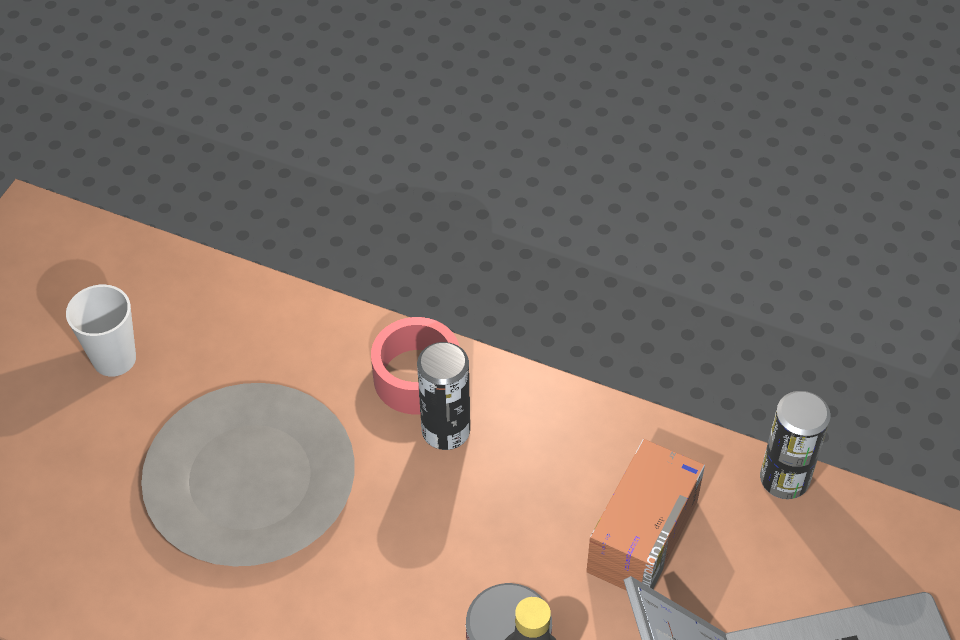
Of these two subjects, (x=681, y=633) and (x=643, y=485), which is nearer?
(x=681, y=633)

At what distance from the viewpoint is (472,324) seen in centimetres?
293.8

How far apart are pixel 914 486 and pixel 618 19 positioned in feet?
4.032

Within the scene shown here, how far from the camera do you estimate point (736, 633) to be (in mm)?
1586

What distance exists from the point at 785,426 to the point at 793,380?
4.256 ft

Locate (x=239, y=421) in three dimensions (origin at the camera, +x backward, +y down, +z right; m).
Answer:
(-1.744, 0.110, -0.262)

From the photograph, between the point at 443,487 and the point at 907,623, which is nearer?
the point at 907,623

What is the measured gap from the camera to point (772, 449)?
5.368 ft

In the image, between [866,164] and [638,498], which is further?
[866,164]

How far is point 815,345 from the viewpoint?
2905mm

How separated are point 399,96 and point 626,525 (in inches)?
72.62

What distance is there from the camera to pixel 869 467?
2.753m

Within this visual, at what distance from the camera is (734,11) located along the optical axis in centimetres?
342.2

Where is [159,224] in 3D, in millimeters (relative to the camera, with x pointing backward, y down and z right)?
(-3084, -184, -616)

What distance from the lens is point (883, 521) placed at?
1.673 m

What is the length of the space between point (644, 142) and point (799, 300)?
0.475m

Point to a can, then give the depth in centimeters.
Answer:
[794,444], 160.0 centimeters

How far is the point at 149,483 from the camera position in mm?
1690
